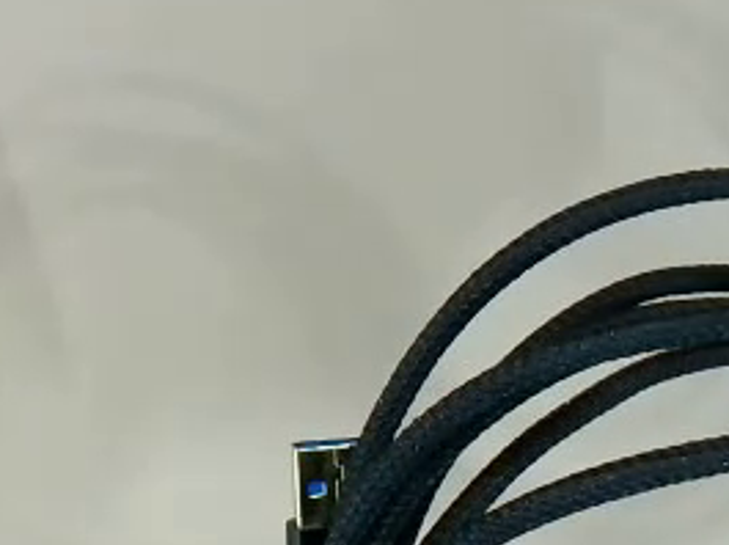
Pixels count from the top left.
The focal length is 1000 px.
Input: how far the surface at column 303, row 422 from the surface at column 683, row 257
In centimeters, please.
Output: Around 11.3cm.
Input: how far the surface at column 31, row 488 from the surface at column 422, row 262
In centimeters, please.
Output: Around 13.0cm.
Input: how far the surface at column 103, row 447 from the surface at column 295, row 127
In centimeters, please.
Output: Around 10.4cm.
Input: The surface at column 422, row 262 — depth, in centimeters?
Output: Depth: 26.3cm.
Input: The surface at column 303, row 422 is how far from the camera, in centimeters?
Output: Around 26.9cm.
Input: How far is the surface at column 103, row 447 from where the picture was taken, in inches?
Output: Roughly 10.7in from the viewpoint.
